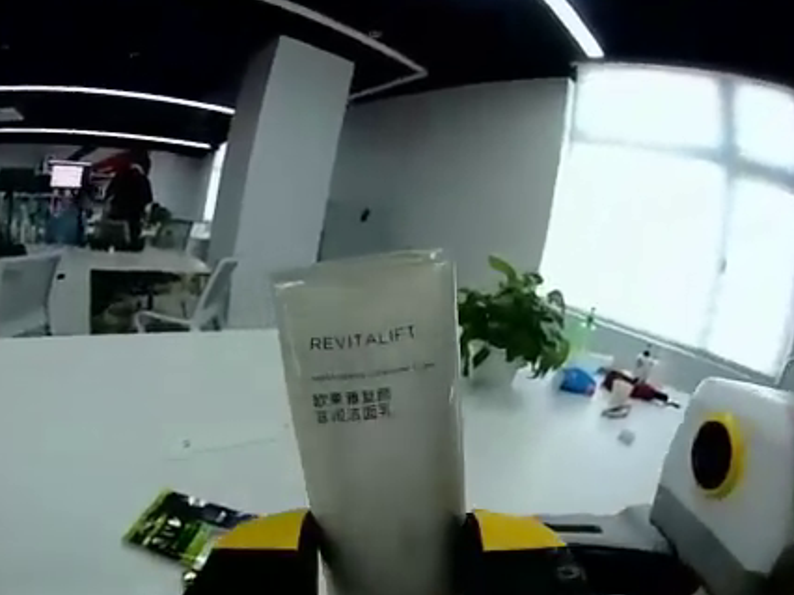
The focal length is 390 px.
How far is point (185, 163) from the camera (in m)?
5.039
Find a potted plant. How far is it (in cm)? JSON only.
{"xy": [513, 325], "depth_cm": 99.6}
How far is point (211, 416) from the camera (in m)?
0.661
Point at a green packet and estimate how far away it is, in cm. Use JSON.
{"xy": [177, 528], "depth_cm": 38.2}
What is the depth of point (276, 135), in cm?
270.6
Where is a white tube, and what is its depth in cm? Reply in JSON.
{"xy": [368, 325], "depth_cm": 9.9}
